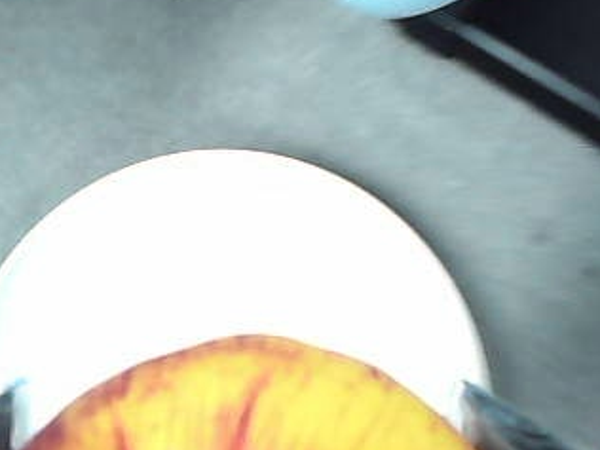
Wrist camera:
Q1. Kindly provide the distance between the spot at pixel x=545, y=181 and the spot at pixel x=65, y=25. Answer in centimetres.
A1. The distance is about 22.7 centimetres.

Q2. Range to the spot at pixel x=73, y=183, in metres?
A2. Depth: 0.375 metres.

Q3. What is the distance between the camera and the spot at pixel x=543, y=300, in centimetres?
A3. About 35.5 centimetres from the camera.

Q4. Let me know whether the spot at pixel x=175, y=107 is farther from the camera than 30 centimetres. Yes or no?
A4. yes

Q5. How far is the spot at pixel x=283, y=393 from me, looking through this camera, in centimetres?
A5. Depth: 8.9 centimetres.

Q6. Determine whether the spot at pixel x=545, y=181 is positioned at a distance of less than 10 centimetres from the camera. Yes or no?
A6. no

